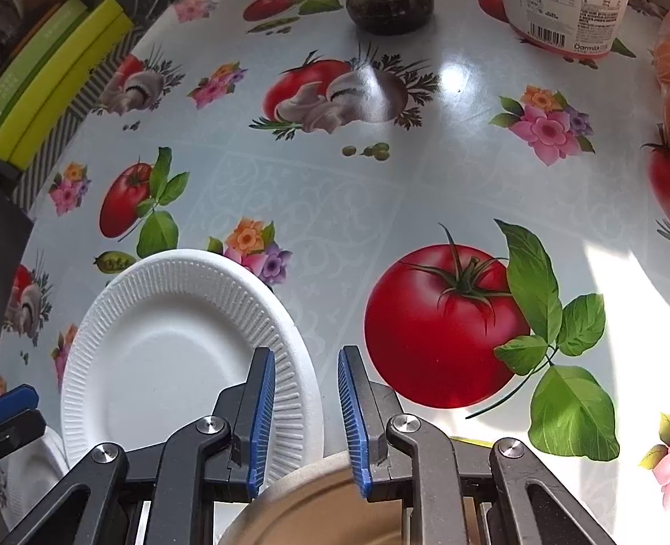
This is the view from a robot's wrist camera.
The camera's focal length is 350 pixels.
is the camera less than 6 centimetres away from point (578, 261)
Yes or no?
No
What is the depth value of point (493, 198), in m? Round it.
~0.15 metres
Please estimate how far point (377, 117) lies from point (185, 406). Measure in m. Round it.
~0.19 metres
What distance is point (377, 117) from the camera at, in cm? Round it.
~18 centimetres
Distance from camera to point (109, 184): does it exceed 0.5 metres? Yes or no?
No
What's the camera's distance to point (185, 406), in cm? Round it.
~15 centimetres
